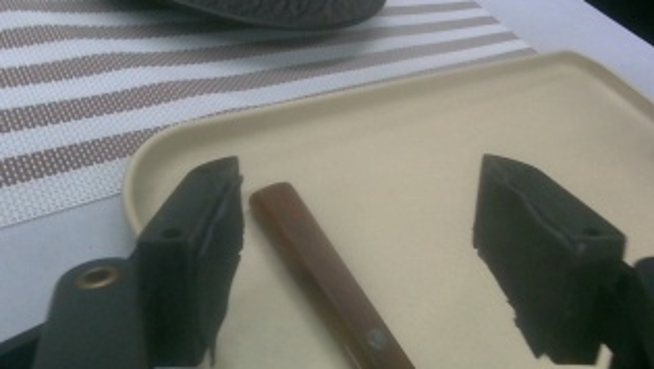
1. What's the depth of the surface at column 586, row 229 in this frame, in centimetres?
7.3 centimetres
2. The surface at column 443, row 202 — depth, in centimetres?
20.0 centimetres
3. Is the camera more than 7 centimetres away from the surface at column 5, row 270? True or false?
true
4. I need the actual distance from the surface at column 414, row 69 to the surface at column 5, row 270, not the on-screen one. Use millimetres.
229 millimetres
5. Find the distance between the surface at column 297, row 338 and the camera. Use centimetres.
13.6 centimetres
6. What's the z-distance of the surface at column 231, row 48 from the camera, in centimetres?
22.4 centimetres
